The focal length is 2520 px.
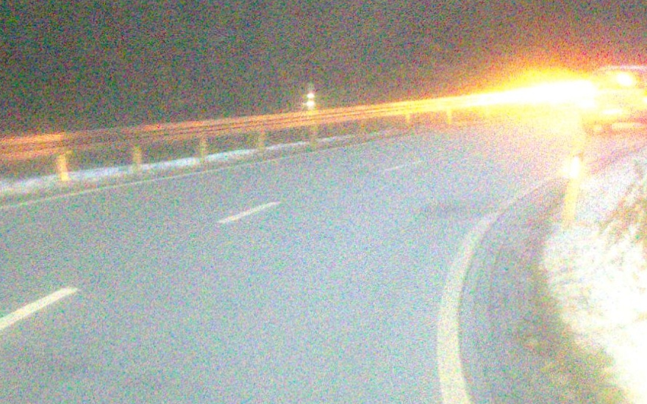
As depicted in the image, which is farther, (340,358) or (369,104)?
(369,104)

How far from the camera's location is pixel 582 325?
15.4m

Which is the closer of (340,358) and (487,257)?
(340,358)

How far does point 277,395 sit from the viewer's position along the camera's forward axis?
41.6 ft

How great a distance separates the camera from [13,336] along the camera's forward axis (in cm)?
1549

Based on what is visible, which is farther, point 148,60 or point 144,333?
point 148,60

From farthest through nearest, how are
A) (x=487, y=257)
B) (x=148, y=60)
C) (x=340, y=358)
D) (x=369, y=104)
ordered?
(x=148, y=60)
(x=369, y=104)
(x=487, y=257)
(x=340, y=358)

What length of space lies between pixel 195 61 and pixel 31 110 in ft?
49.2

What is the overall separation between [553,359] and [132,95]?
3985 centimetres

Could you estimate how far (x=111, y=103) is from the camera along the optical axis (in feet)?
165

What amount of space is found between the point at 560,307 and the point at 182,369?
12.1ft

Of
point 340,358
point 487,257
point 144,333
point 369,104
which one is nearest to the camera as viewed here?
point 340,358

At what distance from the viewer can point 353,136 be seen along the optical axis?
50.6 m

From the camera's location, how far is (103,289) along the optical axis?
1853 centimetres

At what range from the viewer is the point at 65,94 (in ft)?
161

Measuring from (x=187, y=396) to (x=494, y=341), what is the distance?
3.50 meters

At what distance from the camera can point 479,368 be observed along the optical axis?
13.9 metres

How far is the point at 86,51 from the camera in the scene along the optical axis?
50203 mm

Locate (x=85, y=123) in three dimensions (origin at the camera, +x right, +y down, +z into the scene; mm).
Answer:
(-4767, -1572, 50421)

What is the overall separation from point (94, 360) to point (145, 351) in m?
0.66

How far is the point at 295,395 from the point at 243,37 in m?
53.5

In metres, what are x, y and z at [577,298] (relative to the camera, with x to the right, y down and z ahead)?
(1.69, 0.64, 16.94)

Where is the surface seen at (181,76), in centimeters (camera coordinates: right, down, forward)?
(-329, -292, 5847)
